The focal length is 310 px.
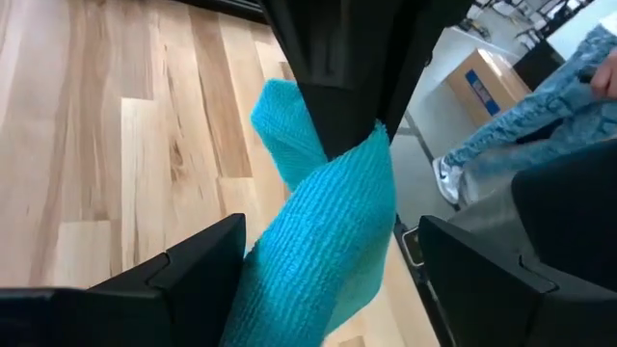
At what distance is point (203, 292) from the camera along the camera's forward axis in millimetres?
72

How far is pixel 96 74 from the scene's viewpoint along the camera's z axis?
0.34 meters

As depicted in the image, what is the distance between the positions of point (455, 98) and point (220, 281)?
11.233 feet

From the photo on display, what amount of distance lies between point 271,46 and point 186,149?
0.26m

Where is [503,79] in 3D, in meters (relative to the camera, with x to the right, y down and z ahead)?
(1.733, -0.869, 2.776)

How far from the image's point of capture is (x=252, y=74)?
0.46 metres

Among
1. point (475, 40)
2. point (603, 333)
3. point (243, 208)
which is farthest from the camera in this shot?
point (475, 40)

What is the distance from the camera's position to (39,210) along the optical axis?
248 millimetres

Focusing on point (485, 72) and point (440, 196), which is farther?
point (485, 72)

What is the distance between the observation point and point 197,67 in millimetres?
412

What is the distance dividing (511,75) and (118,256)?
3.55 meters

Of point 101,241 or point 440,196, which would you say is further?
point 440,196

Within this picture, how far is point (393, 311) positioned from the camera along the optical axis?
35.6 centimetres

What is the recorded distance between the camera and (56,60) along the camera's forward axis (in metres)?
0.32

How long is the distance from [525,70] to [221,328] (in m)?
3.73

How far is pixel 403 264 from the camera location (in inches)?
15.79

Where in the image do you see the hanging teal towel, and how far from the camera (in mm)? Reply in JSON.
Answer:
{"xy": [328, 242], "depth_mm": 83}

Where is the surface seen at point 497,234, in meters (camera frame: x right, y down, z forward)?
(0.480, 0.150, 0.794)
